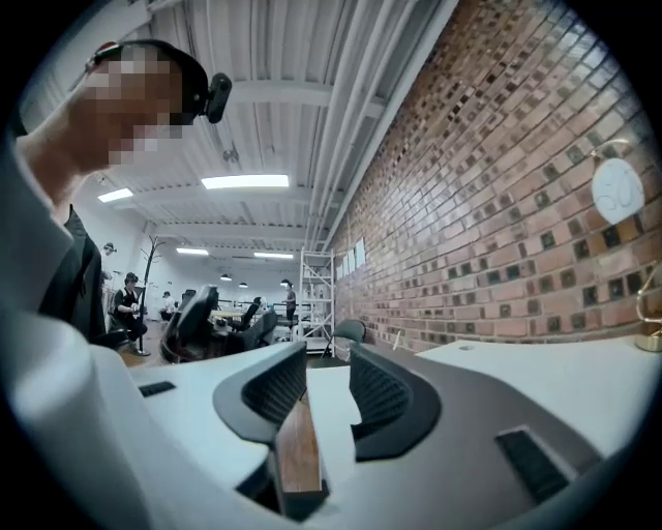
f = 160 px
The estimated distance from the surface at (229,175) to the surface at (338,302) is 243 cm.
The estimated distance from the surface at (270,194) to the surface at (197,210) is 216 cm.
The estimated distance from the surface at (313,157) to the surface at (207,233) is 358 cm.
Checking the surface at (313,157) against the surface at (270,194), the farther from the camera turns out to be the surface at (270,194).
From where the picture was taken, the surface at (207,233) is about 358 cm away.
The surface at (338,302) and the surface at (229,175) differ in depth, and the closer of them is the surface at (229,175).
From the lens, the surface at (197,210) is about 292 cm away.
